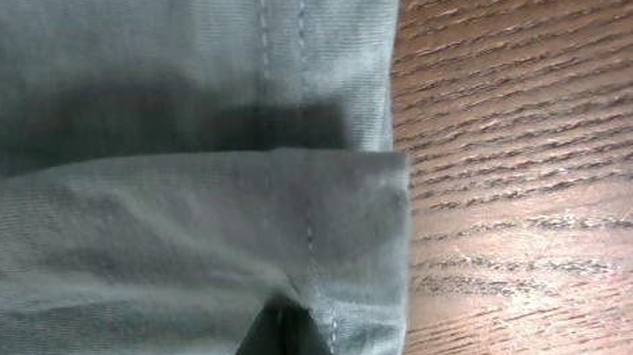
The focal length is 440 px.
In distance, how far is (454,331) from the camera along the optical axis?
0.101 metres

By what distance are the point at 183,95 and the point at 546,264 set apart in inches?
3.25

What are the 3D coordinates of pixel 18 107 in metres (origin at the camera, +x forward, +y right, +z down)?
(0.078, -0.056, -0.013)

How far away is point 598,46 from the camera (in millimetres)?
82

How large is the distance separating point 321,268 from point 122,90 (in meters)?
0.052

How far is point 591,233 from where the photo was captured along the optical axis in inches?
3.74

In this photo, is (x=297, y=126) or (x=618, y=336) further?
(x=618, y=336)

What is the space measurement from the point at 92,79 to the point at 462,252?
81 millimetres

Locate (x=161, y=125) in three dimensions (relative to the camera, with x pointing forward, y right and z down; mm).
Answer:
(81, -29, -10)

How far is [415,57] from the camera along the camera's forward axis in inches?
3.16

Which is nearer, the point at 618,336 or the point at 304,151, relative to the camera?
the point at 304,151

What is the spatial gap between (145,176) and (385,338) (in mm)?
62

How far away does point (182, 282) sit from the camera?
0.299 ft

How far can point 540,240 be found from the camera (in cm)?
9.5

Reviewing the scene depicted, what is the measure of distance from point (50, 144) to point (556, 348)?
0.386 feet

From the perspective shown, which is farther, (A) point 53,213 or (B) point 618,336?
(B) point 618,336

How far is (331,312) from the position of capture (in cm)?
9.5

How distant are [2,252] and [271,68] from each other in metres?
0.066

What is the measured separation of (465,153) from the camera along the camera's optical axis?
8.7 cm

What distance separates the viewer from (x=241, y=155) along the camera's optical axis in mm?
83

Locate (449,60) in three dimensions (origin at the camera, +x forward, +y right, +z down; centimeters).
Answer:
(8.1, 2.4, -2.1)
